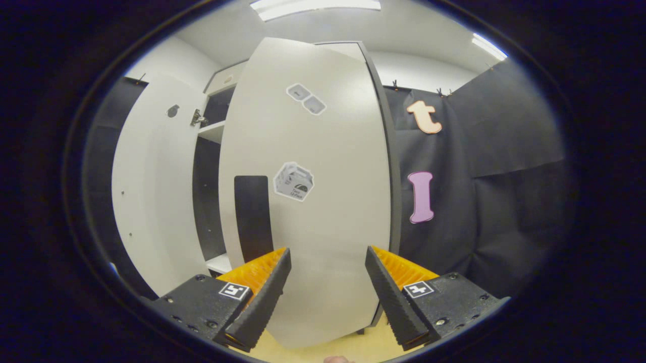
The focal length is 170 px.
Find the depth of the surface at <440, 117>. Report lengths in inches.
28.0 inches.
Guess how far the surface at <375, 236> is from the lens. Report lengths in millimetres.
242 millimetres.
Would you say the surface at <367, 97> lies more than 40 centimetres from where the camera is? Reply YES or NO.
NO.
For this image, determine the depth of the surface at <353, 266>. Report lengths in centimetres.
23.8 centimetres.
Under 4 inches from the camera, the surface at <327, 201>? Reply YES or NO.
NO.
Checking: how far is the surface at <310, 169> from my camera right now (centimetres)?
23.8 centimetres.
